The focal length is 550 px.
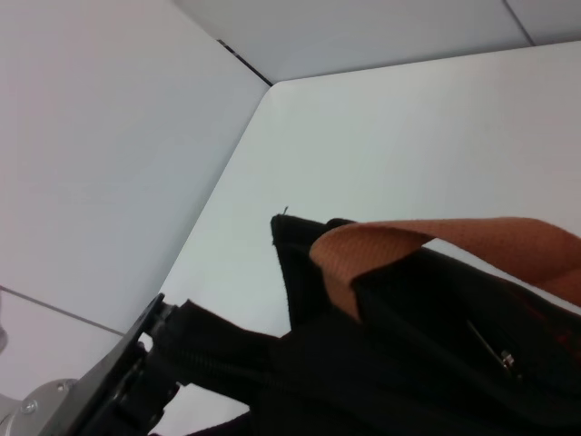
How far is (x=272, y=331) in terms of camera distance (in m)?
0.53

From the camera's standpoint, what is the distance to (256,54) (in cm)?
72.9

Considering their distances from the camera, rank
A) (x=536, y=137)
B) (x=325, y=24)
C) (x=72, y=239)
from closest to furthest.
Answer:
(x=536, y=137) → (x=325, y=24) → (x=72, y=239)

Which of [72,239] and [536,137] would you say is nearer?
[536,137]

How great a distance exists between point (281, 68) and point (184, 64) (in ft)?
0.42

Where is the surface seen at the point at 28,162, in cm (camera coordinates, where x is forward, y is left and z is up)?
(62.7, 30.3, 6.5)

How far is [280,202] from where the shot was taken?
2.055 feet

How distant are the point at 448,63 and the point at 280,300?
0.28 meters

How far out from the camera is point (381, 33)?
0.56 m

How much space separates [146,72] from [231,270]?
0.28 m

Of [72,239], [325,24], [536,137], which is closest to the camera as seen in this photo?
[536,137]

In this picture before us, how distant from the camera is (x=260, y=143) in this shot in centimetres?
73.0

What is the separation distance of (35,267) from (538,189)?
1.788 ft

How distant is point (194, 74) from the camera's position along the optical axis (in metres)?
0.73

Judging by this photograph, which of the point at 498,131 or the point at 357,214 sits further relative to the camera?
the point at 357,214

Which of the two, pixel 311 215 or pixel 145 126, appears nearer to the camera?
pixel 311 215

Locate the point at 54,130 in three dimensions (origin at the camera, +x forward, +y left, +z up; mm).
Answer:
(638, 279, 103)

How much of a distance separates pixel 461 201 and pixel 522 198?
5.0cm

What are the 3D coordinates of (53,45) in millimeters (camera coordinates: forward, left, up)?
(625, 274, 195)

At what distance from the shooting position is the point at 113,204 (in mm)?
692

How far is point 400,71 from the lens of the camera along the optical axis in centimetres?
58.2

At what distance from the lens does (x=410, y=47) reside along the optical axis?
0.55 metres

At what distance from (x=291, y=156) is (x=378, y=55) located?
0.495 feet
